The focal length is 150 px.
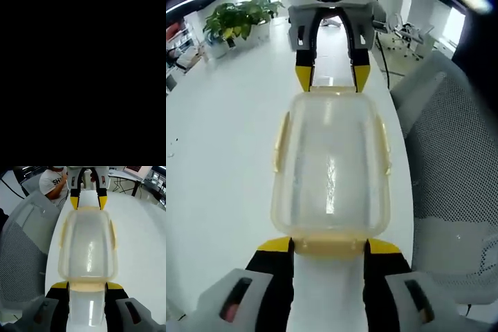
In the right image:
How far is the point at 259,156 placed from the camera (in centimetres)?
22.8

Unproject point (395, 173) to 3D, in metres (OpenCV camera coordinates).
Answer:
(0.105, 0.011, 0.227)

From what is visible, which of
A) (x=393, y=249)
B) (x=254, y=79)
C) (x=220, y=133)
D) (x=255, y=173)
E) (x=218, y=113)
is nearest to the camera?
(x=393, y=249)

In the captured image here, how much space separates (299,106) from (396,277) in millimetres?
228

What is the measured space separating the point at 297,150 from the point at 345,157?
6.6 cm

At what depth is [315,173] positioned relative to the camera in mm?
184

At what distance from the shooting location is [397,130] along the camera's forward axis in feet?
0.861

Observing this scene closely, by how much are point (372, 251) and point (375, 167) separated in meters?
0.125

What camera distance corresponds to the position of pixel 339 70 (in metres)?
0.333

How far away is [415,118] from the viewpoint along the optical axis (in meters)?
0.274

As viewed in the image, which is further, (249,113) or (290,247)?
(249,113)

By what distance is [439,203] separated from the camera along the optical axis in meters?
0.194

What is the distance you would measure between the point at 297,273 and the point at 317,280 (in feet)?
0.102

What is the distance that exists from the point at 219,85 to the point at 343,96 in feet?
1.454

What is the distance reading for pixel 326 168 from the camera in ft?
0.613

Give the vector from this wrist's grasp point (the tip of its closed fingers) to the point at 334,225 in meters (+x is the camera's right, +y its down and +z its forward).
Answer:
(0.008, 0.013, 0.036)

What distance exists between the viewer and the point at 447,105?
190 millimetres

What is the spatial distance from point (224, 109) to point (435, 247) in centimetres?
52.8

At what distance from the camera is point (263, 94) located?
0.949 ft

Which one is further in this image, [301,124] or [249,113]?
[249,113]

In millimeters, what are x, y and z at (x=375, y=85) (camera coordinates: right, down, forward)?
(108, -202, 316)

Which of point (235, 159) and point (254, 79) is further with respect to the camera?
point (254, 79)

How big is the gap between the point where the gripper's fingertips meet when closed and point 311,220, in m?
0.043

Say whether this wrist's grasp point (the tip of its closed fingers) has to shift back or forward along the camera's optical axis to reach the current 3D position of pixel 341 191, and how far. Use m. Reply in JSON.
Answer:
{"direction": "forward", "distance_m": 0.054}

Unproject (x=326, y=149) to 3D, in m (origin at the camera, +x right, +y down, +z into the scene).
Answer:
(-0.008, -0.022, 0.197)

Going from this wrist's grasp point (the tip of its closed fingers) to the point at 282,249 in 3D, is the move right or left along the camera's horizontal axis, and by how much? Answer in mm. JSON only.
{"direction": "left", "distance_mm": 29}

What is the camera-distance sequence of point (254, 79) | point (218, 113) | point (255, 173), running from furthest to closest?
point (254, 79) → point (218, 113) → point (255, 173)
